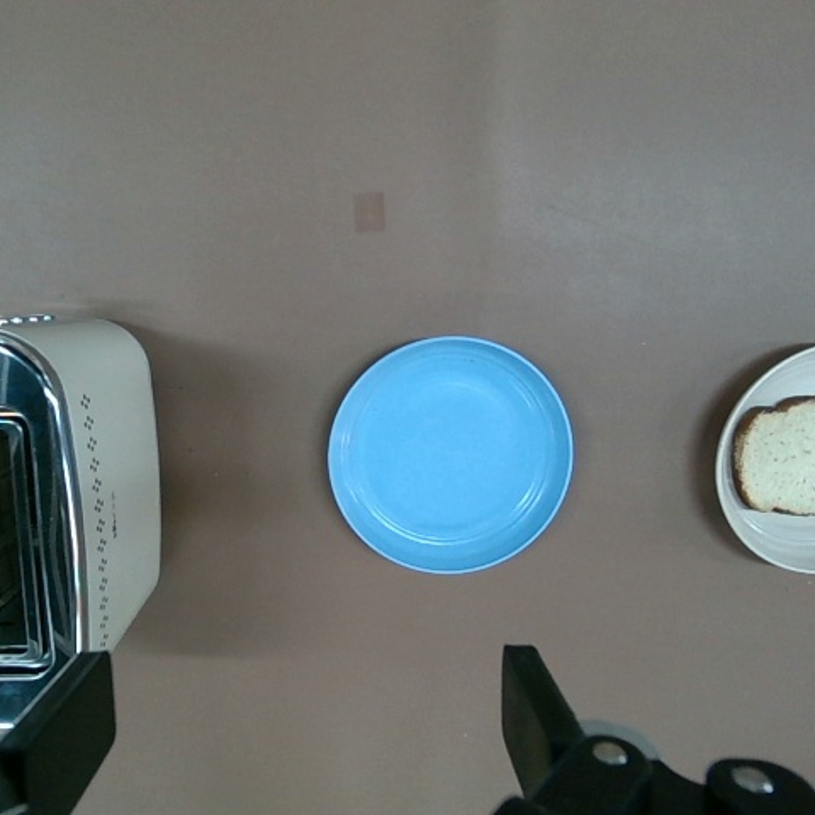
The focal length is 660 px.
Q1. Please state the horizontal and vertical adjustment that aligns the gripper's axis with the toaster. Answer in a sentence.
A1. To aim the arm at the toaster, jog it 0.171 m left and 0.044 m up.

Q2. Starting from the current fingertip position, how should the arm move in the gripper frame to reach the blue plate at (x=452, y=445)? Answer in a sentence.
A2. To touch the blue plate, the robot must shift its gripper 0.092 m right, 0.003 m up and 0.387 m forward.

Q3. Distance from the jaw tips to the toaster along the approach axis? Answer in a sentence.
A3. In the pointing direction, the distance still to close between the jaws and the toaster is 0.203 m.

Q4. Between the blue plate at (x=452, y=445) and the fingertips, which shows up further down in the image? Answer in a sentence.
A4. In the image, the fingertips appear further down.

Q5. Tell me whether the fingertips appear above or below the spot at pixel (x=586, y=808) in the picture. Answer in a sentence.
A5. The fingertips appear above the spot at pixel (x=586, y=808) in the picture.

